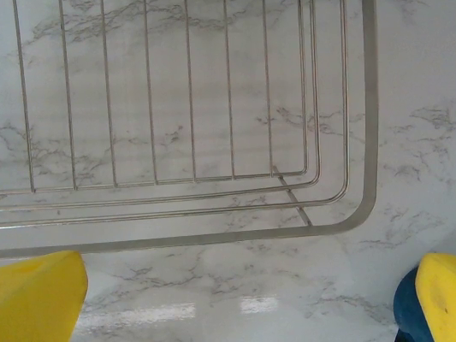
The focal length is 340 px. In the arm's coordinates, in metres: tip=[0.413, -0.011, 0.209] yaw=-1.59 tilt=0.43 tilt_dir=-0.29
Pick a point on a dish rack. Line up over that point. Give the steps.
Dish rack: pixel (70, 209)
Going straight down, the gripper lands at: (224, 178)
Gap right in the picture ≈ -0.128 m
Gap up in the picture ≈ -0.024 m
Picture right, in the arm's axes = (cos(yaw), sin(yaw)) = (cos(-1.59), sin(-1.59)) = (-0.019, -1.000)
Picture up, in the arm's axes = (-sin(yaw), cos(yaw)) = (1.000, -0.019)
Move = gap right × picture right + gap up × picture up = -0.128 × (-0.019, -1.000) + (-0.024) × (1.000, -0.019) = (-0.022, 0.128) m
Target = tip + move = (0.413, -0.011) + (-0.022, 0.128) = (0.391, 0.117) m
Length of the move = √((-0.022)² + 0.128²) = 0.130 m
Lined up before moving (within 0.02 m)? 0.130 ≥ 0.02, so no
